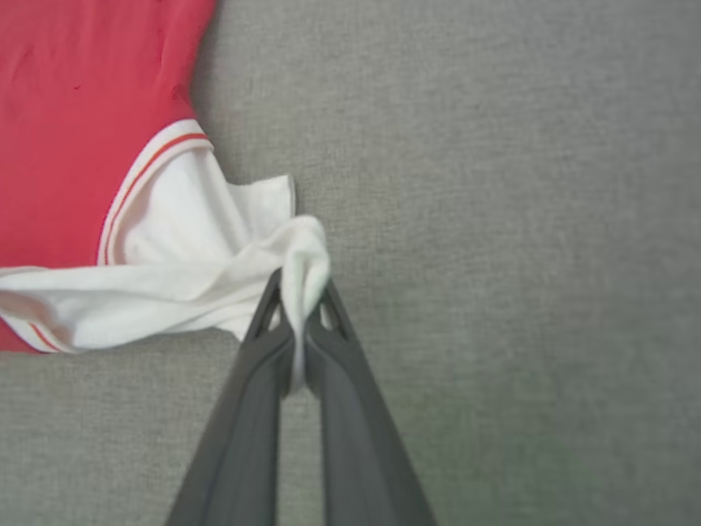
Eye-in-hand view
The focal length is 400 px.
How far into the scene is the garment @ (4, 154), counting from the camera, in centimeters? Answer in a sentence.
From where the picture was taken, the garment @ (4, 154) is about 19.6 centimeters away.
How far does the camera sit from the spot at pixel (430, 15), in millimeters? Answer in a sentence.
The camera is separated from the spot at pixel (430, 15) by 195 millimeters.
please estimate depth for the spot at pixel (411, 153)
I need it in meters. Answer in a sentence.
Measured from the camera, the spot at pixel (411, 153) is 0.167 meters away.
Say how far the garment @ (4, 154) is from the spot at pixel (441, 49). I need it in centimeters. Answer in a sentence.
distance from the garment @ (4, 154) to the spot at pixel (441, 49) is roughly 24.0 centimeters
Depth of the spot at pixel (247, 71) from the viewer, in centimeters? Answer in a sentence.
The spot at pixel (247, 71) appears at a camera distance of 19.7 centimeters.
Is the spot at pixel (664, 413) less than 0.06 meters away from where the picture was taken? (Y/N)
N.
